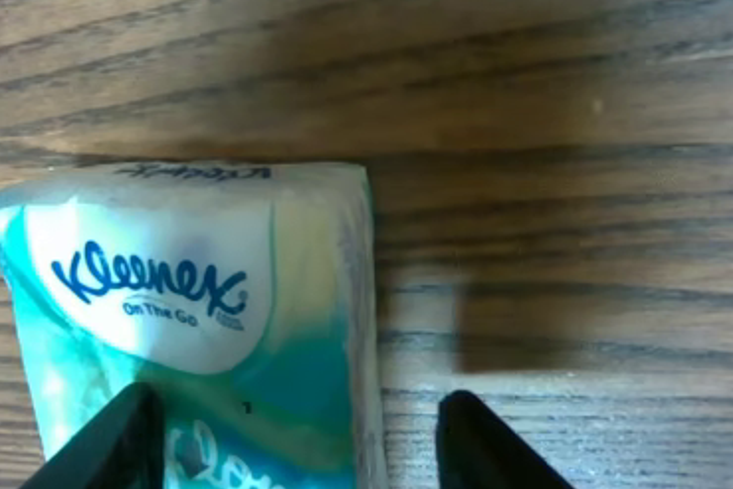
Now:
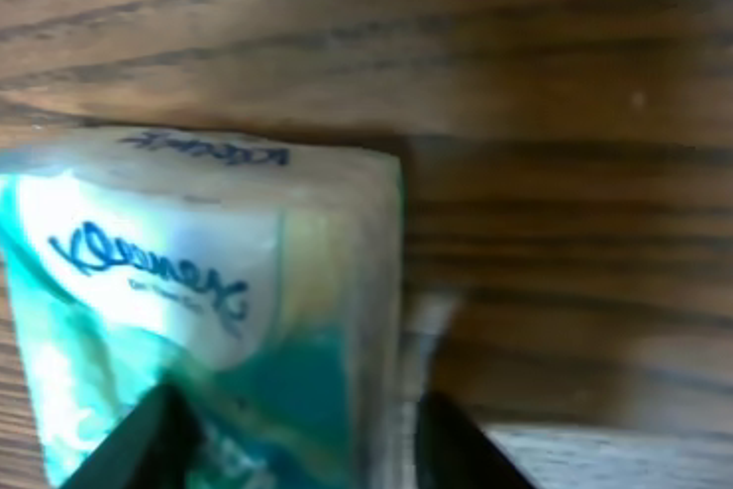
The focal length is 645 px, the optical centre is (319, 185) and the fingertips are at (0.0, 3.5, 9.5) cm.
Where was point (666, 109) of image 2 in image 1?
[620, 114]
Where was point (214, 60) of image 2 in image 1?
[222, 96]
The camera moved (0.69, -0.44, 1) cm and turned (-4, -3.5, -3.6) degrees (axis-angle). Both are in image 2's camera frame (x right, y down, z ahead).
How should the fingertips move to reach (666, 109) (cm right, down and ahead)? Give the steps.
Match in image 1: (620, 114)
Lens distortion: small
With the camera's turn undone = (620, 114) rotated by (4, 3.5, 3.6) degrees = (678, 86)
Disparity in y = 86 - 109 = -23 px
Pixels from centre = 86 - 185 = -99 px
Depth = (focal length · move down - pixels from centre · move ahead) / disparity = (645 · (-0.44) - (-99) · 1) / (-23) = (-283.8 - (-99)) / (-23) = -184.8 / (-23) = 8.0 cm
Right of the camera = (x - centre x) · depth / focal length = (666 - 319) · 8.0 / 645 = 4.3 cm
Down from the camera = (y - centre y) · depth / focal length = (109 - 185) · 8.0 / 645 = -0.9 cm
From the fingertips = (right, down, depth) - fingertips = (4.3, -0.9, 8.0) - (0.0, 3.5, 9.5) = (4.3, -4.4, -1.5) cm
Is that point where the fingertips would close? no
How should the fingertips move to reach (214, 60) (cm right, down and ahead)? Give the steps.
Match in image 1: (222, 96)
Lens distortion: small
With the camera's turn undone = (222, 96) rotated by (4, 3.5, 3.6) degrees = (268, 46)
Disparity in x = 268 - 214 = 54 px
Pixels from centre = 268 - 319 = -51 px
Depth = (focal length · move right - pixels from centre · move ahead) / disparity = (645 · 0.69 - (-51) · 1) / 54 = (445.05 - (-51)) / 54 = 496.05 / 54 = 9.2 cm
Right of the camera = (x - centre x) · depth / focal length = (214 - 319) · 9.2 / 645 = -1.5 cm
Down from the camera = (y - centre y) · depth / focal length = (60 - 185) · 9.2 / 645 = -1.8 cm
From the fingertips = (right, down, depth) - fingertips = (-1.5, -1.8, 9.2) - (0.0, 3.5, 9.5) = (-1.5, -5.3, -0.3) cm
Is that point where the fingertips would close? no
